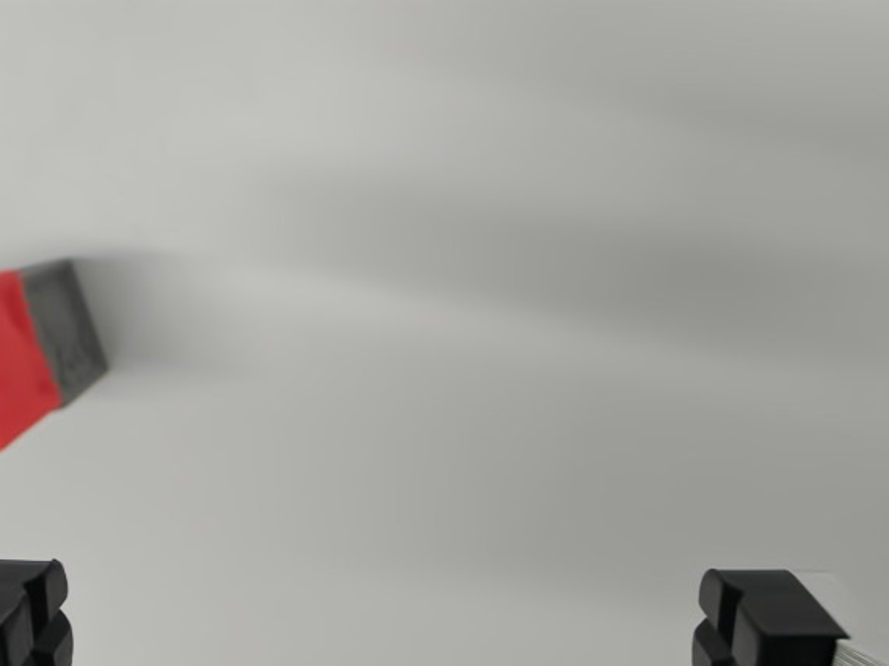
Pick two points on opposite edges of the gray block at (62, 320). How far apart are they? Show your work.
True size ≈ 5.4 cm
Edge pixels: (43, 263), (86, 389)
Size in pixels = √((86 − 43)² + (389 − 263)²) = 133 px
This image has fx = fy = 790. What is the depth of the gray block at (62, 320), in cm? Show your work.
Distance = focal length × true size / size in pixels = 790 × 5.4 / 133 = 32.1 cm
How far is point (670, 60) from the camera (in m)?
0.33
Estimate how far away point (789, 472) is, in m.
0.38
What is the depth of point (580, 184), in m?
0.34
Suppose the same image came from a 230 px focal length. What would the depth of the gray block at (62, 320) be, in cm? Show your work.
Distance = focal length × true size / size in pixels = 230 × 5.4 / 133 = 9.3 cm
